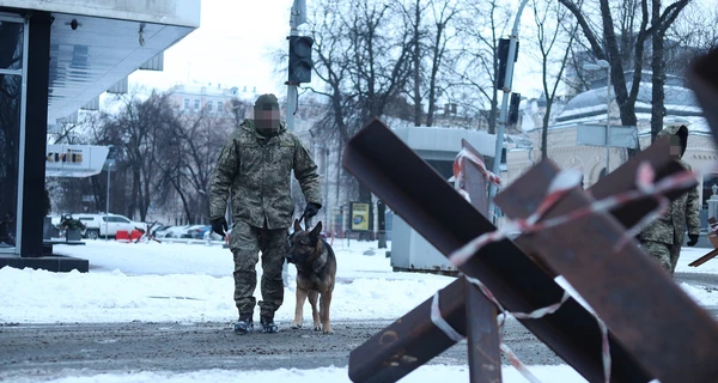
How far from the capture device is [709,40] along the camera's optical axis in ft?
81.1

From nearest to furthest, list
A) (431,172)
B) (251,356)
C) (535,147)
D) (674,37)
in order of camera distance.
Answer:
1. (431,172)
2. (251,356)
3. (674,37)
4. (535,147)

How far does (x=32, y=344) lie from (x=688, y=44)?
2381cm

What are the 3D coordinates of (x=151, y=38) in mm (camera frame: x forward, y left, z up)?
(16938, 3831, 2815)

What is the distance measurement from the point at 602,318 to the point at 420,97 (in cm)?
3986

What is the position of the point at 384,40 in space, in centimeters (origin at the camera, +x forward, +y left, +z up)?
(3969, -111, 654)

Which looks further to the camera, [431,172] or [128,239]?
[128,239]

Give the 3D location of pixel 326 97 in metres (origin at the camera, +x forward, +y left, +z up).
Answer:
(43.69, 1.57, 4.47)

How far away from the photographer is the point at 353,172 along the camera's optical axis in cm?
276

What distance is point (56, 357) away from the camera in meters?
5.96

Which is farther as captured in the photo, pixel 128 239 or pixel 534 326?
pixel 128 239

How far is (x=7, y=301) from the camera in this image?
10258 millimetres

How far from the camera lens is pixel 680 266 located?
28906mm

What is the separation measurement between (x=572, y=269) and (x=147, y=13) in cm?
1371

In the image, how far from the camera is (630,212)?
2213 mm

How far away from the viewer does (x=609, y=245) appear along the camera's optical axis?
194 cm

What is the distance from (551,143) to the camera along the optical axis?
212ft

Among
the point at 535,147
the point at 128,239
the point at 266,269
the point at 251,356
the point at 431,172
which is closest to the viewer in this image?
the point at 431,172

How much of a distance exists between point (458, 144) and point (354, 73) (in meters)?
22.4

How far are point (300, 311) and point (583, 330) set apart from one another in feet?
18.7

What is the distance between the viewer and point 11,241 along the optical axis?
14602mm

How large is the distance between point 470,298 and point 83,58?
58.3 feet

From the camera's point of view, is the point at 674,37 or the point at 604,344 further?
the point at 674,37
